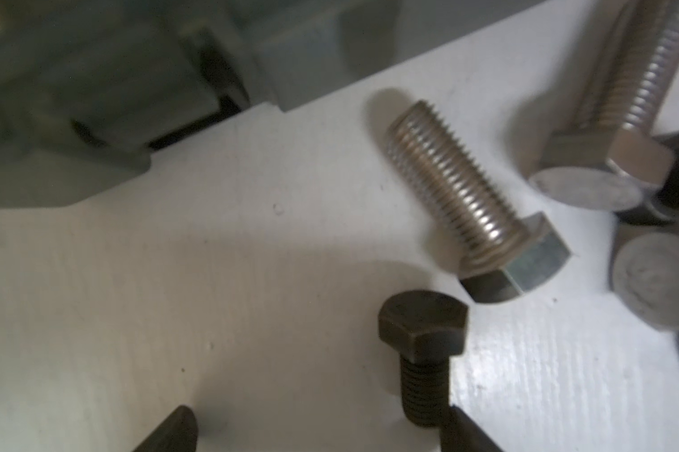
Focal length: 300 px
Prompt: What does the arm have to do, in the gripper's frame, to bring its fingertips to the loose silver screws at 463,190?
Response: Move 1.4 inches to the right, 2.6 inches up and 0.5 inches forward.

Prompt: To grab the short black screw at 420,353, do I steer left or right?
Response: Should be right.

